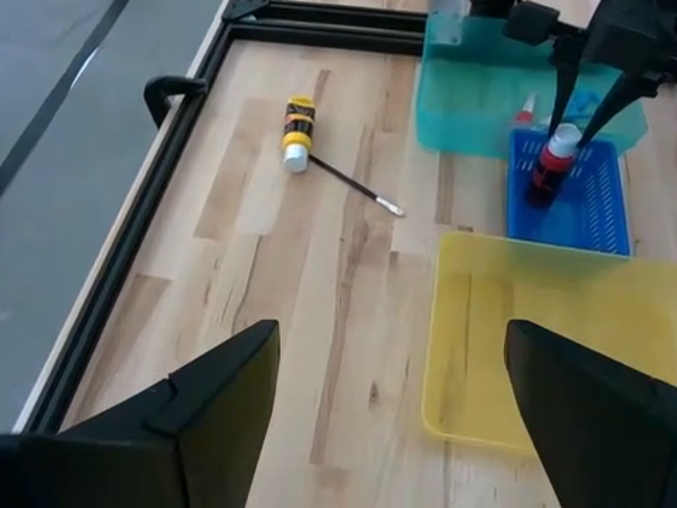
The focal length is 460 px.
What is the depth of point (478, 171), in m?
0.552
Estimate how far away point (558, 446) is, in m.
0.084
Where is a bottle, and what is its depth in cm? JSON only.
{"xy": [300, 106], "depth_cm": 56.4}
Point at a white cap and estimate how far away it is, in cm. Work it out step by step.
Location: (565, 139)
Edge pixels: (557, 156), (573, 124)
Apparent size = √((573 − 557)² + (156 − 124)²) = 36 px
True size ≈ 3.4 cm
Distance from the camera = focal length × true size ÷ apparent size = 460 × 3.4 ÷ 36 = 43.4 cm
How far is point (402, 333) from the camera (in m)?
0.455
